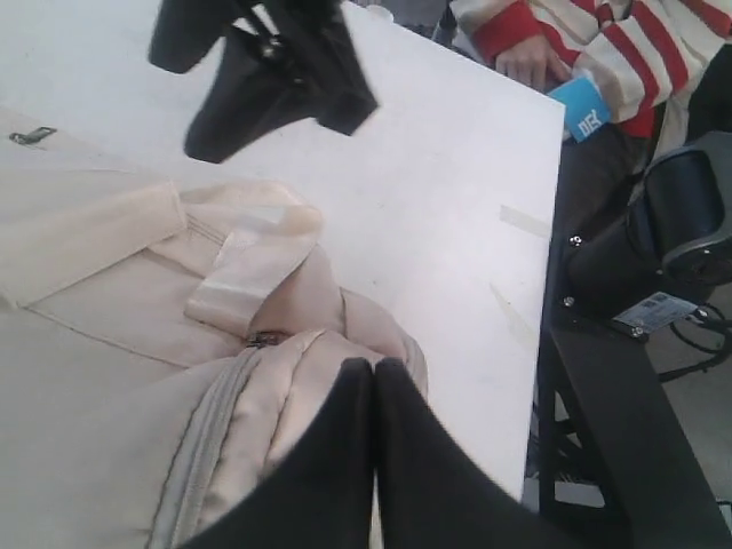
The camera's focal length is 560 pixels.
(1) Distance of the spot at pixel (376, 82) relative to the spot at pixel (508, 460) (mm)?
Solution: 373 mm
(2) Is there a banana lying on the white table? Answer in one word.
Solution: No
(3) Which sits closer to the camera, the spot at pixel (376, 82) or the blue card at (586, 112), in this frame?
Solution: the spot at pixel (376, 82)
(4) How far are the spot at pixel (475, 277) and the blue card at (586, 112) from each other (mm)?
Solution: 451 mm
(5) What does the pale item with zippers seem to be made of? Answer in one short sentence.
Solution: It seems to be made of fabric.
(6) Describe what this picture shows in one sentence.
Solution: A dark gripper is held over a pale fabric item with zippers on a white table, with a person in a red-and-white striped top and some black equipment beyond the table's edge.
